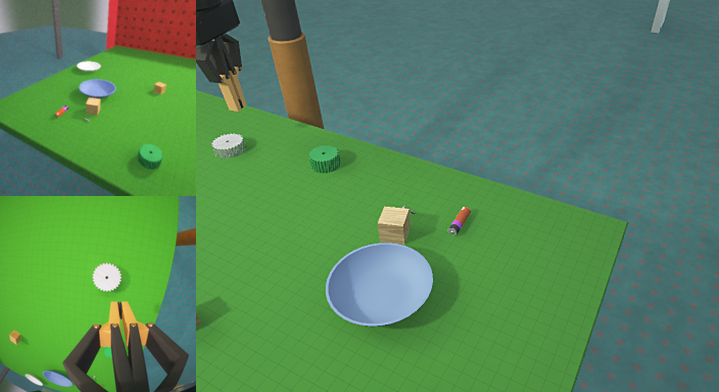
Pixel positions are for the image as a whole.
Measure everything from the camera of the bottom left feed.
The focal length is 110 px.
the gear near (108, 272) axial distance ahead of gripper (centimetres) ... 6.0
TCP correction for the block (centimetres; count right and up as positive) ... -32.1, -14.6
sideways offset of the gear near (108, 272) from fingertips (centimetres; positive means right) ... -1.5
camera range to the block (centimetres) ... 24.7
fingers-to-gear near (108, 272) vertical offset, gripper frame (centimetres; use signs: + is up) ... 4.0
